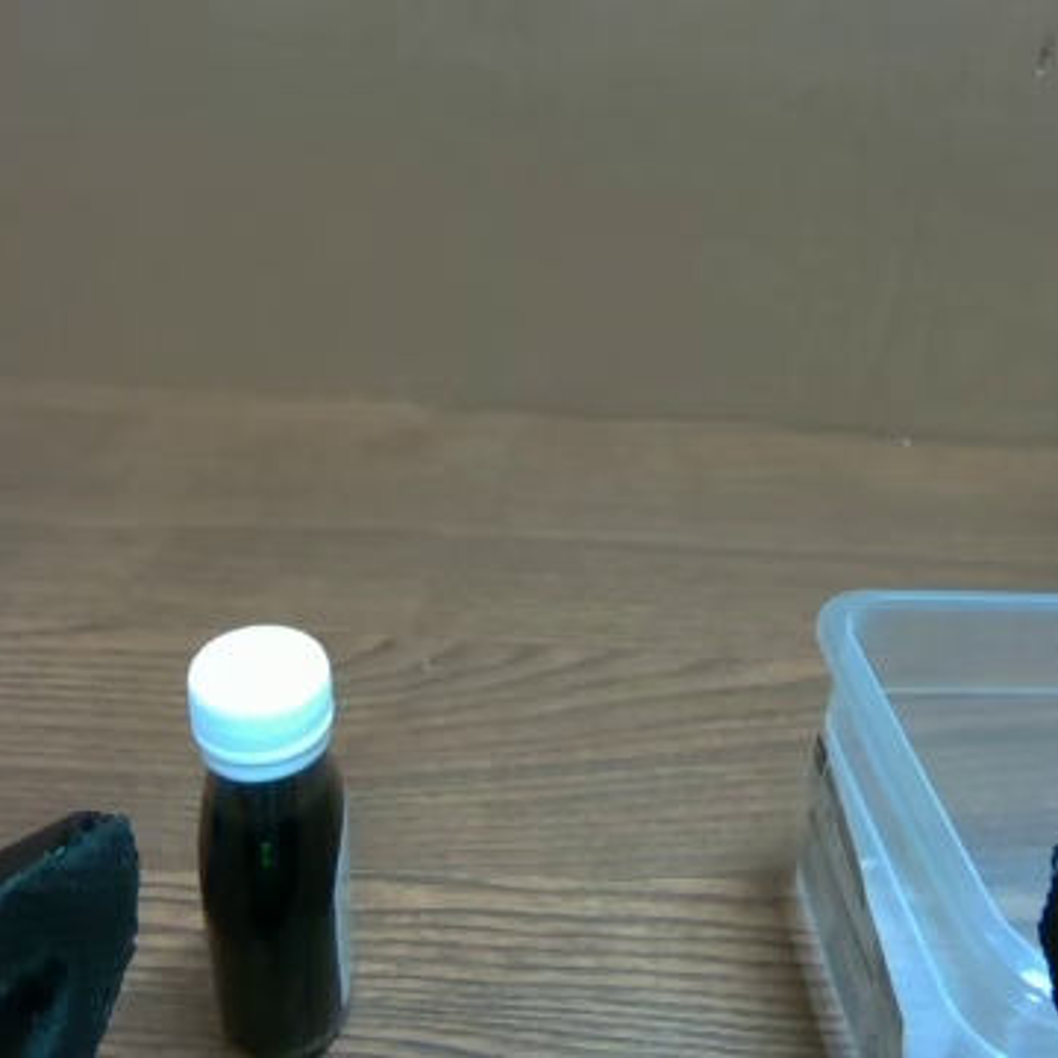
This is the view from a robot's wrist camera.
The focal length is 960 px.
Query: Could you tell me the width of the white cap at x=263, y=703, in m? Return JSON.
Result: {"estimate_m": 0.029}
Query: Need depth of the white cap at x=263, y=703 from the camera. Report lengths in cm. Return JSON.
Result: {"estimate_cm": 19.5}
